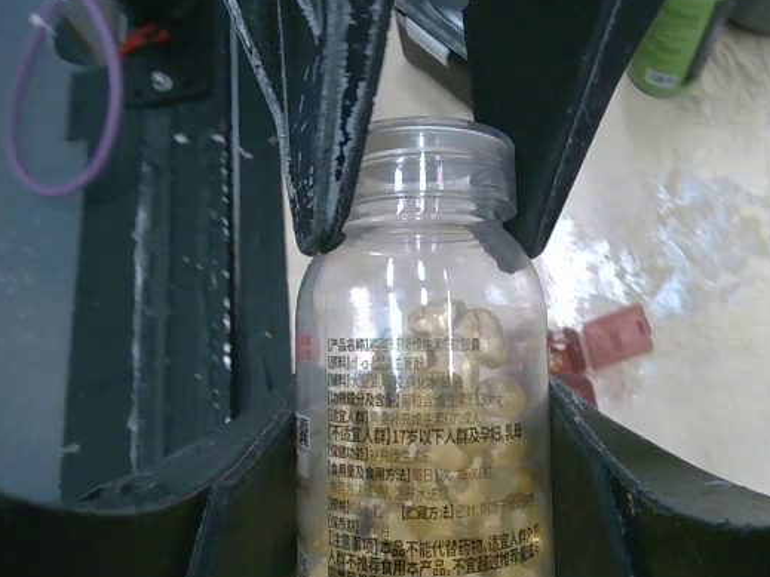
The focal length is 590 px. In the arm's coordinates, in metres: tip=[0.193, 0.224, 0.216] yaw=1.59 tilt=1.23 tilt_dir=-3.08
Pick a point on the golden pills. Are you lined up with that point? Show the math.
Golden pills: pixel (497, 408)
Spot straight below the gripper: (426, 381)
Error right in the image ≈ 0.019 m
Error up in the image ≈ -0.016 m
Image right, in the arm's axes = (cos(yaw), sin(yaw)) = (cos(1.59), sin(1.59)) = (-0.019, 1.000)
Image up, in the arm's axes = (-sin(yaw), cos(yaw)) = (-1.000, -0.019)
Move = error right × image right + error up × image up = 0.019 × (-0.019, 1.000) + (-0.016) × (-1.000, -0.019) = (0.016, 0.019) m
Target = tip + move = (0.193, 0.224) + (0.016, 0.019) = (0.209, 0.243) m
Length of the move = √(0.016² + 0.019²) = 0.025 m
Lined up (within 0.02 m)? 0.025 ≥ 0.02, so no
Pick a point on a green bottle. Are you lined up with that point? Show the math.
Green bottle: pixel (695, 22)
Spot straight below the gripper: (426, 381)
Error right in the image ≈ 0.139 m
Error up in the image ≈ 0.236 m
Image right, in the arm's axes = (cos(yaw), sin(yaw)) = (cos(1.59), sin(1.59)) = (-0.019, 1.000)
Image up, in the arm's axes = (-sin(yaw), cos(yaw)) = (-1.000, -0.019)
Move = error right × image right + error up × image up = 0.139 × (-0.019, 1.000) + 0.236 × (-1.000, -0.019) = (-0.239, 0.135) m
Target = tip + move = (0.193, 0.224) + (-0.239, 0.135) = (-0.046, 0.359) m
Length of the move = √((-0.239)² + 0.135²) = 0.274 m
Lined up (within 0.02 m)? 0.274 ≥ 0.02, so no
